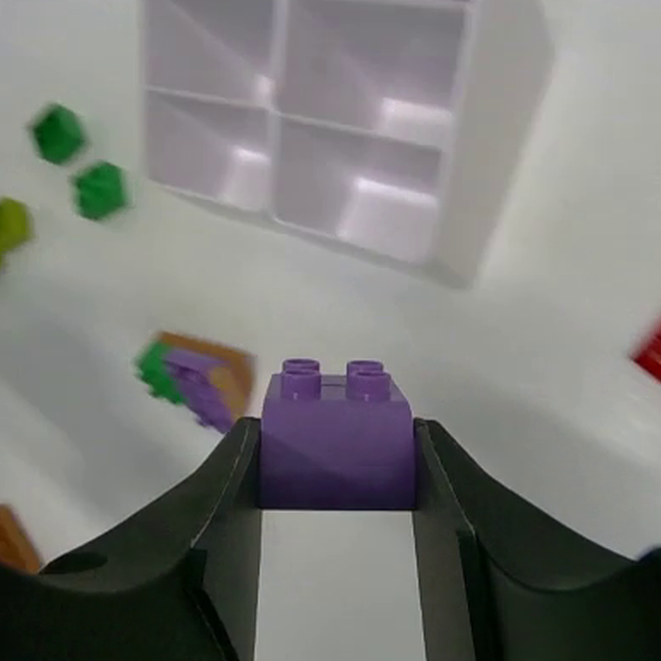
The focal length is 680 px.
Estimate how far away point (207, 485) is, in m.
0.103
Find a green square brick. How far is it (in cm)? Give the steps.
Location: (57, 128)
Edges: (40, 152), (76, 115)
Span in the image = sqrt((76 - 40)^2 + (152 - 115)^2) = 52 px
Real span ≈ 3.9 cm
Distance = focal length * real span / span in the image = 680 * 3.9 / 52 = 51.0 cm
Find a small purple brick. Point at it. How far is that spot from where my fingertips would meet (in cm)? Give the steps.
Where the fingertips would meet: pixel (339, 435), depth ≈ 14.9 cm
Small purple brick: pixel (337, 444), depth ≈ 13.3 cm
Forward = object depth - fingertip depth = 13.3 - 14.9 = -1.6 cm
Right of the fingertips ≈ 0.0 cm
Down from the fingertips ≈ 0.0 cm
Total distance = sqrt(forward^2 + right^2 + down^2) = sqrt((-1.6)^2 + 0.0^2 + 0.0^2) = 1.6 cm
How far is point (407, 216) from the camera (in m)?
0.384
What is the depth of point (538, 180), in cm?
35.4
